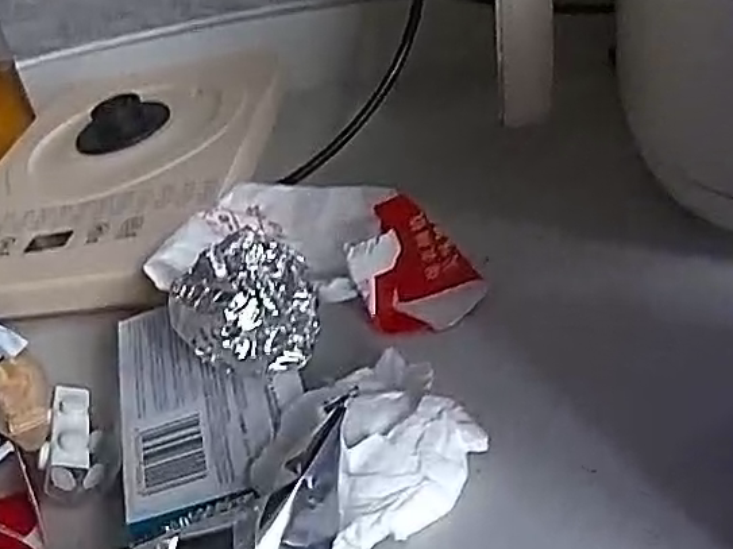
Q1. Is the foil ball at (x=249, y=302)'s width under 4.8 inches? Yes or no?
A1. Yes

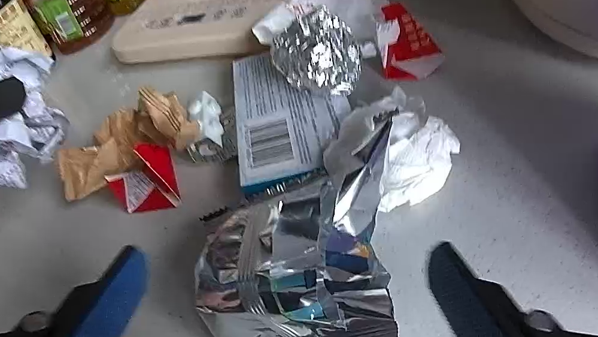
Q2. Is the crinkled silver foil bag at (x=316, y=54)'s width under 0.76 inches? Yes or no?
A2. No

